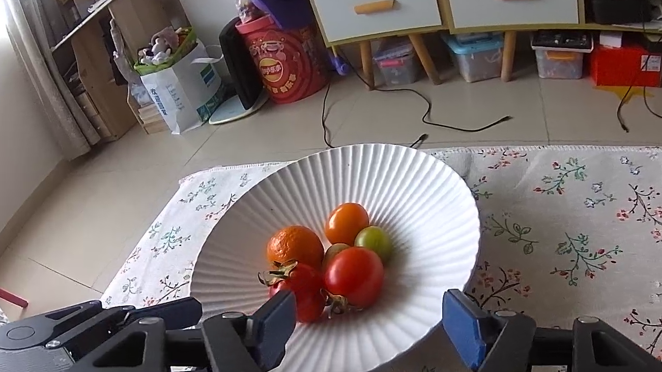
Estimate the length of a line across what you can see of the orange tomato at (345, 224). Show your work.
Physical span ≈ 3.5 cm
Opposite edges: (330, 243), (362, 205)
Apparent span = √((362 − 330)² + (243 − 205)²) = 50 px
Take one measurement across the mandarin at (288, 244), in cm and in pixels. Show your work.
Physical span ≈ 3.9 cm
Opposite edges: (268, 241), (323, 249)
Apparent span = √((323 − 268)² + (249 − 241)²) = 56 px
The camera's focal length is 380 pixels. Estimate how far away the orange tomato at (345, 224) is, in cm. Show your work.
Depth = focal length × physical span ÷ apparent span = 380 × 3.5 ÷ 50 = 26.6 cm
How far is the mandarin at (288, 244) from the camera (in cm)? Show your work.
Depth = focal length × physical span ÷ apparent span = 380 × 3.9 ÷ 56 = 26.5 cm
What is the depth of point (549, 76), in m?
0.989
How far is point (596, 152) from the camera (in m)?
0.285
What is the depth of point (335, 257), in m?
0.228
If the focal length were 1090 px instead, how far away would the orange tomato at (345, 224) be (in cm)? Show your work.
Depth = focal length × physical span ÷ apparent span = 1090 × 3.5 ÷ 50 = 76.3 cm
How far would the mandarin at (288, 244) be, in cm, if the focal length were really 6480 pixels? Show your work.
Depth = focal length × physical span ÷ apparent span = 6480 × 3.9 ÷ 56 = 451.3 cm
